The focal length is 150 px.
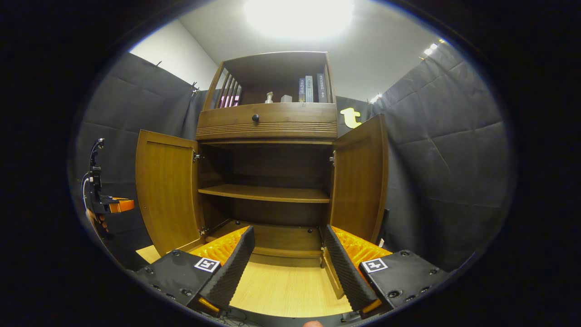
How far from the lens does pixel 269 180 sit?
0.83m

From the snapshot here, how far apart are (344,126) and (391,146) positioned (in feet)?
1.67

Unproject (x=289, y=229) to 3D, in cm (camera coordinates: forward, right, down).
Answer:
(75.9, -1.1, 40.1)

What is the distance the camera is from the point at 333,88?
20.22 inches

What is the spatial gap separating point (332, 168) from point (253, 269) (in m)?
0.59

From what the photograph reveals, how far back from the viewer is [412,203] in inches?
26.57

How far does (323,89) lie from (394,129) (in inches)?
28.28

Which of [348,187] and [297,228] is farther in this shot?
[297,228]

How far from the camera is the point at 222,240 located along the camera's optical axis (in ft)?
0.34

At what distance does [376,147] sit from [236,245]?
24.5 centimetres

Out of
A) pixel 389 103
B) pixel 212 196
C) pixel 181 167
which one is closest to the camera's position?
pixel 181 167

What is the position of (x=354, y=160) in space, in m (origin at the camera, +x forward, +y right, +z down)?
(0.311, 0.145, -0.017)

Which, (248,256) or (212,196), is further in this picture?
(212,196)

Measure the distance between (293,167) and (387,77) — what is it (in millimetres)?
1569

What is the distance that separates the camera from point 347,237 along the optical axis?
11.0cm

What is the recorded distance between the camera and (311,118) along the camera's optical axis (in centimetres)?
48.1

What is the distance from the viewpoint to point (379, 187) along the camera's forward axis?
7.85 inches

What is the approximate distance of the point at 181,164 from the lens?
1.390 feet

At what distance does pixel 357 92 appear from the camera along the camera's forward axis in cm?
135.2

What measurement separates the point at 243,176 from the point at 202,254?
2.582 ft

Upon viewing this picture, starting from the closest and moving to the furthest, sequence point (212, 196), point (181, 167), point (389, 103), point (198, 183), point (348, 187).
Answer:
point (348, 187) < point (181, 167) < point (198, 183) < point (212, 196) < point (389, 103)

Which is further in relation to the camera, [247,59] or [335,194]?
[247,59]

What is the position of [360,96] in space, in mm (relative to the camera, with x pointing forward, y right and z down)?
(1360, 790, -921)
